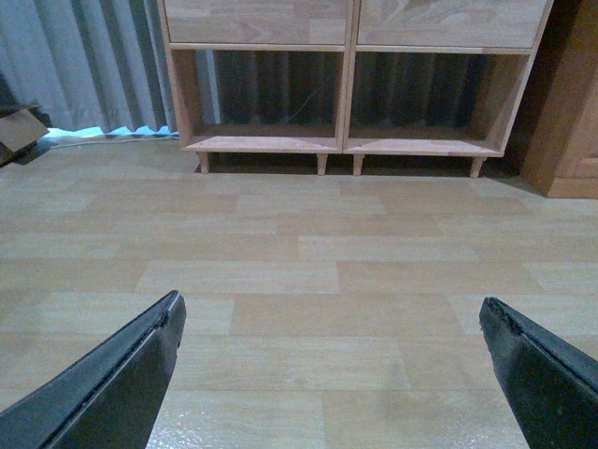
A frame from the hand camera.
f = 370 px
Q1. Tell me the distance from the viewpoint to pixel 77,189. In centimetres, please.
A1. It's about 127.1 cm away.

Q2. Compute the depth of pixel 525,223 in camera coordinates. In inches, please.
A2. Looks like 44.6 in.

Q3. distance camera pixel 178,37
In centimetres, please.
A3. Somewhere near 114.6 cm.

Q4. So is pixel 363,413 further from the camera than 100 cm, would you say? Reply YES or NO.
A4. NO

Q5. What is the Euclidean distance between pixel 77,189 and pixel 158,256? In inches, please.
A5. Estimated: 21.7 in.

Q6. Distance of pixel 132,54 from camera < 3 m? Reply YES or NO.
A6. YES

